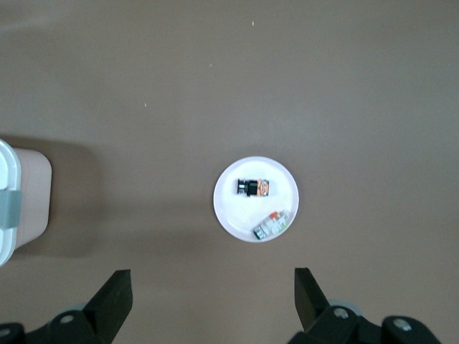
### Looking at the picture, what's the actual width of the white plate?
18.4 cm

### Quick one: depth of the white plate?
61.1 cm

